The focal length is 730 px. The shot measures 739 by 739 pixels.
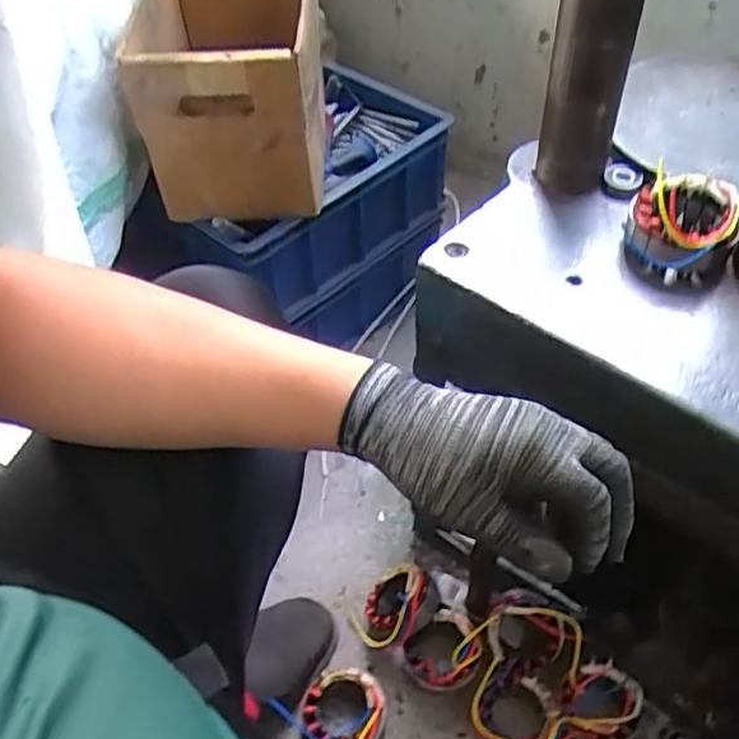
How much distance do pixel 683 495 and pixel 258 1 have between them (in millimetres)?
803

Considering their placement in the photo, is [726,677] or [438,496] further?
[726,677]

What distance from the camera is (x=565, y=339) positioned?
21.87 inches

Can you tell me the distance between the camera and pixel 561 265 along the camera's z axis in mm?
615

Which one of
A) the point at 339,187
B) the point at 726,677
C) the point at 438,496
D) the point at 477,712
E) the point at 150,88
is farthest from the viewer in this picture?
the point at 339,187

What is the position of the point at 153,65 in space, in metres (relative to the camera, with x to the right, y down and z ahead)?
(-0.224, -0.316, 0.797)

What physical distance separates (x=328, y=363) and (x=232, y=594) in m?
0.175

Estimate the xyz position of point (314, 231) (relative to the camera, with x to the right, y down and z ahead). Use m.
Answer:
(-0.069, -0.174, 0.942)

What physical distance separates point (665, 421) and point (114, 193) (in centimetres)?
64.2

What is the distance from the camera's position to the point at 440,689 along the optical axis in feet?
2.584

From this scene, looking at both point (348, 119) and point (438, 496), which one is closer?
point (438, 496)

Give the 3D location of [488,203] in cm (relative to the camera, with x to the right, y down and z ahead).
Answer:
(10.8, -14.9, 65.7)

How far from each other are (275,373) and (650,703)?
0.611 metres

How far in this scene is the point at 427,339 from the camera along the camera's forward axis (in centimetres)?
67.8

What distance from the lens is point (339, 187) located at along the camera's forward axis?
979mm

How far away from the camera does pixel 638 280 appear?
59.6cm

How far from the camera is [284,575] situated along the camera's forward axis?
2.976 feet

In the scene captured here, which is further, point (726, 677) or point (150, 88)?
point (150, 88)

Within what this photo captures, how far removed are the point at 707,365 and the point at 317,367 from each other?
0.296 metres

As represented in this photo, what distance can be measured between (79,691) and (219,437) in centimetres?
17.7

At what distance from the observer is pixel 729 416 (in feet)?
1.641

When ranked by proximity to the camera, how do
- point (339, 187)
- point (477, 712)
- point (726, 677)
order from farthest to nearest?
1. point (339, 187)
2. point (477, 712)
3. point (726, 677)

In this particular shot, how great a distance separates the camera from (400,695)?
79.6 centimetres
